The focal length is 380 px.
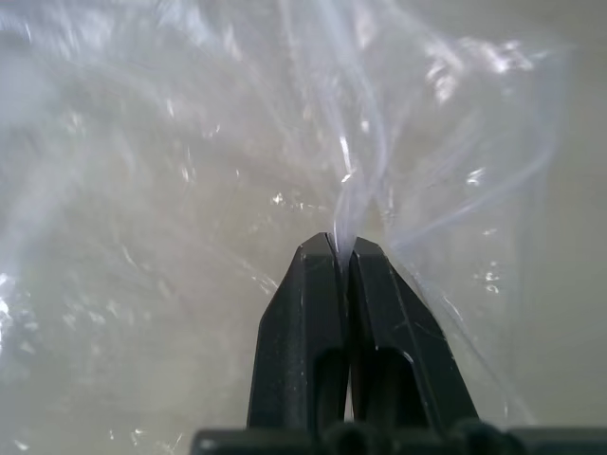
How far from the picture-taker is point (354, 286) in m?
0.077

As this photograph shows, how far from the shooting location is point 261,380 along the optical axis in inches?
2.33

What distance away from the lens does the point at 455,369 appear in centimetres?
6.1

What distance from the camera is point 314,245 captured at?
8.6 centimetres

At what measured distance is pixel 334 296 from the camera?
0.070 meters

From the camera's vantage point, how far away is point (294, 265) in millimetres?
80
